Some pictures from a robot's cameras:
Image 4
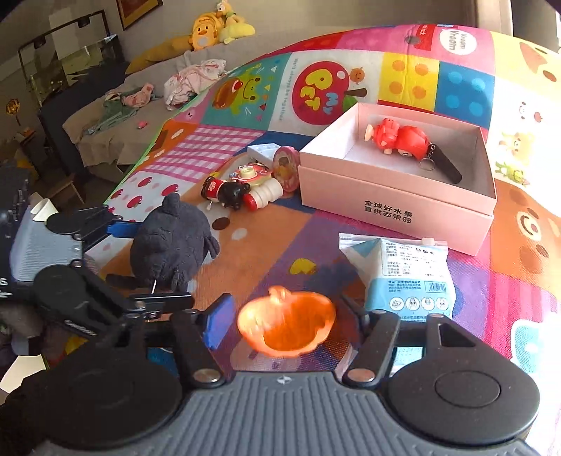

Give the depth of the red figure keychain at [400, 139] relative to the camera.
32.4 centimetres
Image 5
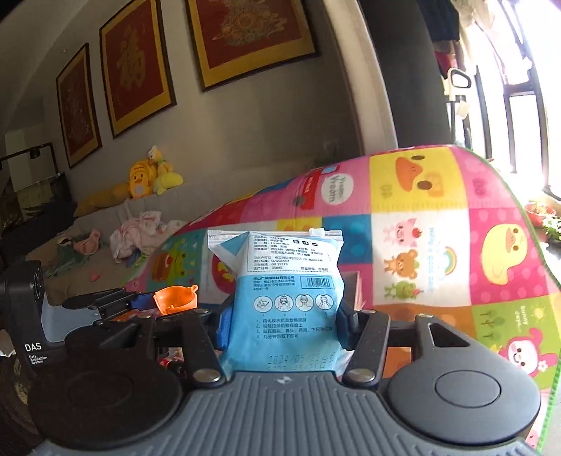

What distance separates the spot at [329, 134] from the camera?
124.4 centimetres
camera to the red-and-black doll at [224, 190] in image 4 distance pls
31.0 centimetres
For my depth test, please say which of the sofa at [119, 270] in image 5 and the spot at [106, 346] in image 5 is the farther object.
the sofa at [119, 270] in image 5
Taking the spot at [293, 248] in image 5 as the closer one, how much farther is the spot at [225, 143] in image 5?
127.7 centimetres
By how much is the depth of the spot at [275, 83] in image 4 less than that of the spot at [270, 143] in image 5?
87.2 centimetres
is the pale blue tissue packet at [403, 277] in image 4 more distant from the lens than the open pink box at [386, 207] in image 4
no
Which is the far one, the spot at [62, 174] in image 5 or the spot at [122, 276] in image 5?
the spot at [62, 174] in image 5
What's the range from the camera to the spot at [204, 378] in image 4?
5.5 centimetres
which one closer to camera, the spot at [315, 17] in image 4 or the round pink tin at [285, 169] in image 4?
the round pink tin at [285, 169] in image 4
